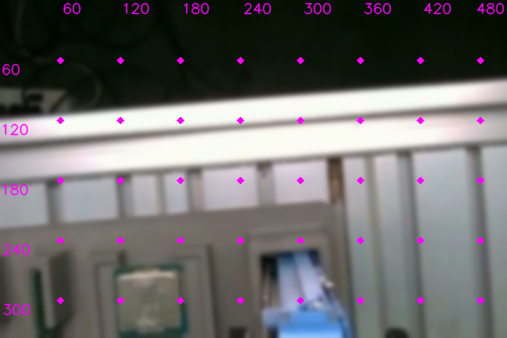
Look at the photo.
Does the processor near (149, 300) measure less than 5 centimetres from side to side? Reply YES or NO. YES
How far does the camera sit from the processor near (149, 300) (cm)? 25.7
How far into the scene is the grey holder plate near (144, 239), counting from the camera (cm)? 26.8
